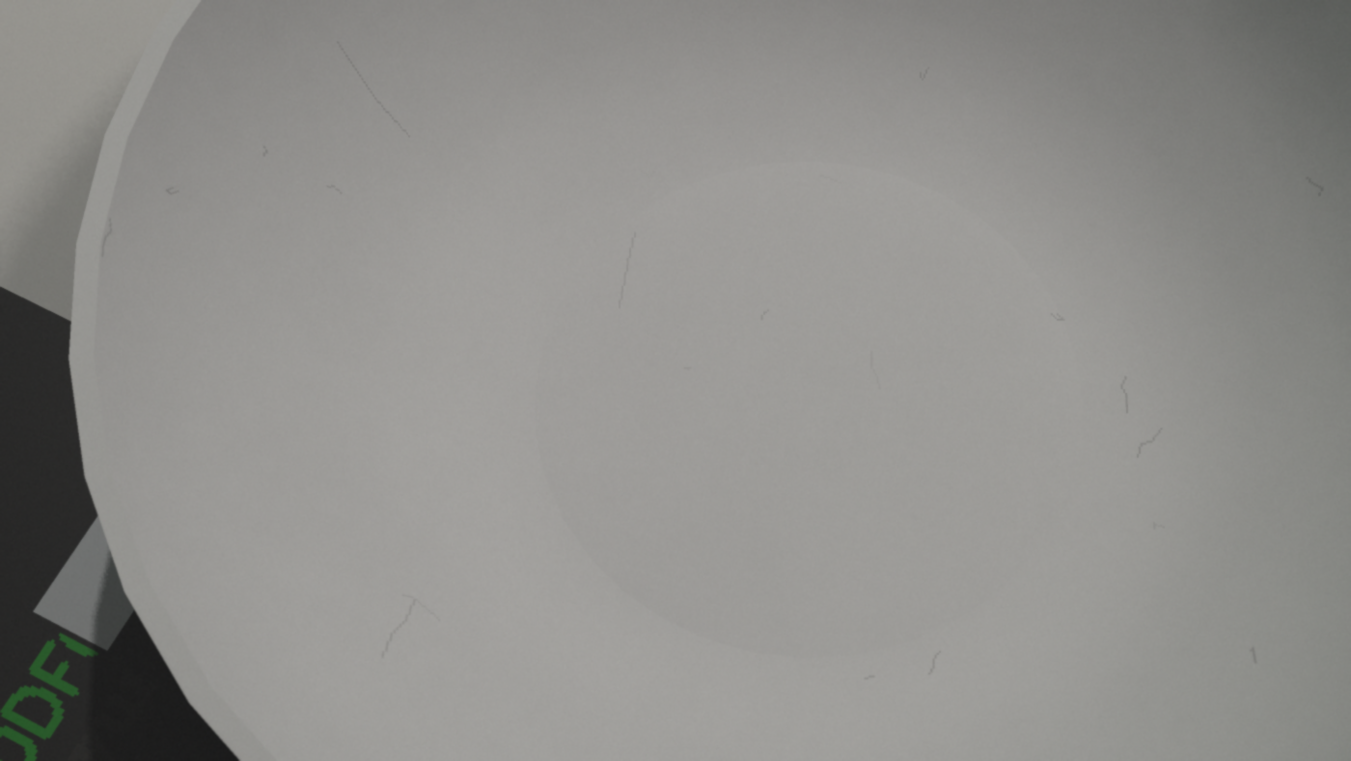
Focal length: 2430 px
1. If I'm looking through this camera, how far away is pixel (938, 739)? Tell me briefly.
That's 31.0 centimetres.
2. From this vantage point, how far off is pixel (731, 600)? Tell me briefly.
The depth is 32.1 centimetres.
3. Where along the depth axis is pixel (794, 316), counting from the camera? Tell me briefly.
The depth is 33.9 centimetres.
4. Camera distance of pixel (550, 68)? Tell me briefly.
It's about 35.0 centimetres away.
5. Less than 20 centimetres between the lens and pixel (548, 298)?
no
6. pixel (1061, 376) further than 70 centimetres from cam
no
